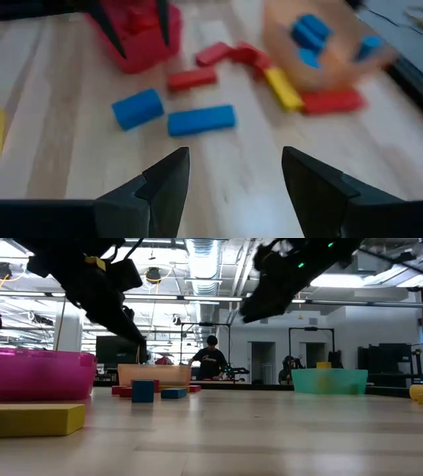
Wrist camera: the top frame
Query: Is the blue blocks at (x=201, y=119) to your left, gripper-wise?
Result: yes
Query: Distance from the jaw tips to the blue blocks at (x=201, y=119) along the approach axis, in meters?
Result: about 0.173 meters
